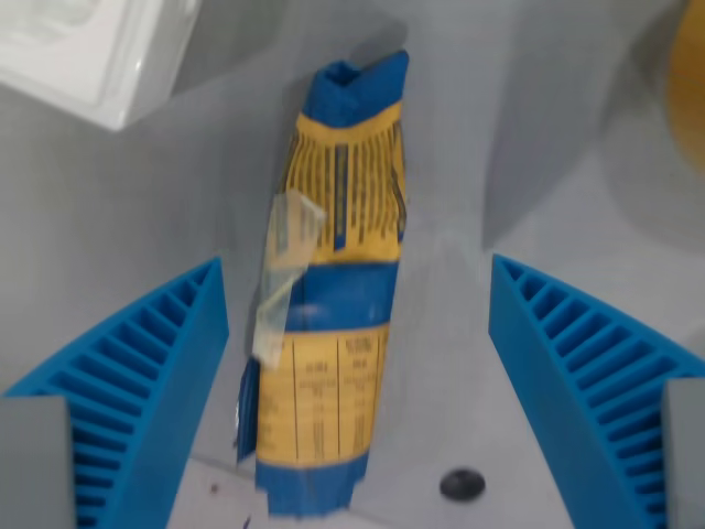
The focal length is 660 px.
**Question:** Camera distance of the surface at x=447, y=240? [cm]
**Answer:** 21.9cm

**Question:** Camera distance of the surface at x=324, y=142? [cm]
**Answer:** 17.1cm

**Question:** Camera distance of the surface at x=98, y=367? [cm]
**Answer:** 10.7cm

